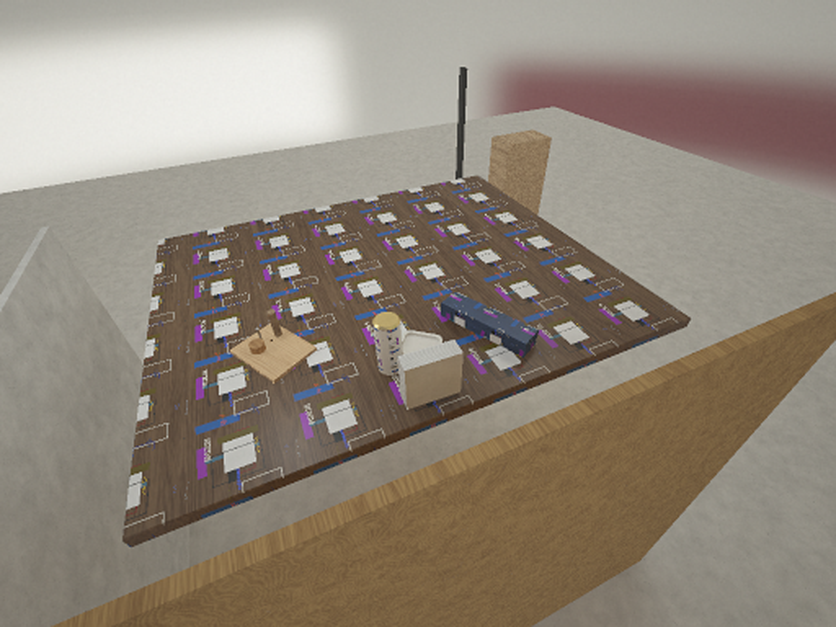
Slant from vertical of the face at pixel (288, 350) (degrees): 90 degrees
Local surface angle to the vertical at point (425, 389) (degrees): 0 degrees
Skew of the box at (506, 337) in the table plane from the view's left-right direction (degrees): 40 degrees
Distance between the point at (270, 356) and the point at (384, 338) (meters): 0.282 m
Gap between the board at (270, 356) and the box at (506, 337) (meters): 0.298 m
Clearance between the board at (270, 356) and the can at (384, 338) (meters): 0.149 m
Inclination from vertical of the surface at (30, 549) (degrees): 0 degrees
